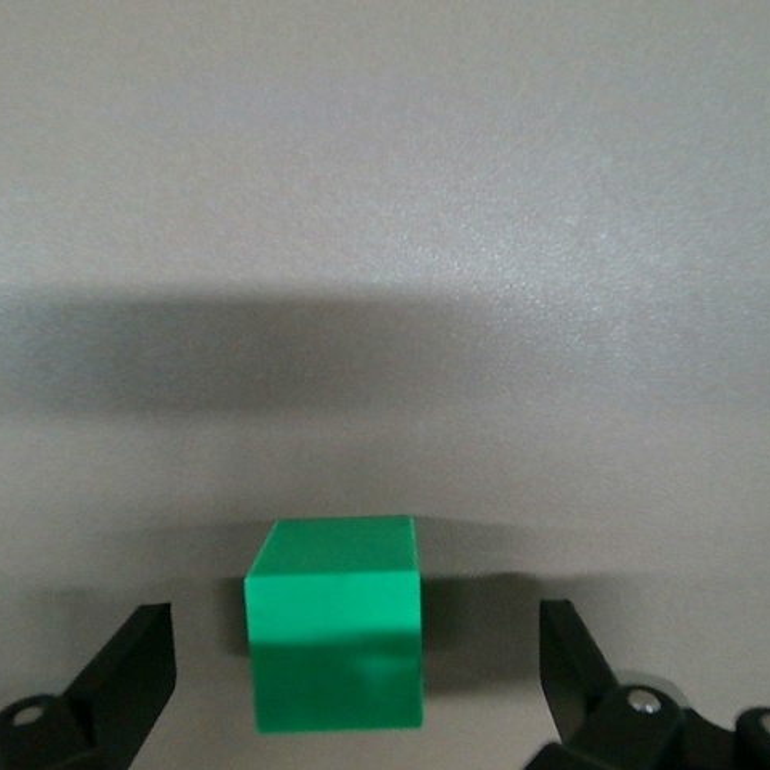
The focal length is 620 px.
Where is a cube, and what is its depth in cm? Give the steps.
Location: (334, 640)
Edge pixels: (330, 518), (337, 730)
Size in pixels = √((337 − 330)² + (730 − 518)²) = 212 px
Physical size ≈ 4.5 cm
Depth = focal length × physical size / size in pixels = 620 × 4.5 / 212 = 13.2 cm
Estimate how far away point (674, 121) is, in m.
0.14
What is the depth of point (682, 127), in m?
0.14
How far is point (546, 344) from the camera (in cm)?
14.7
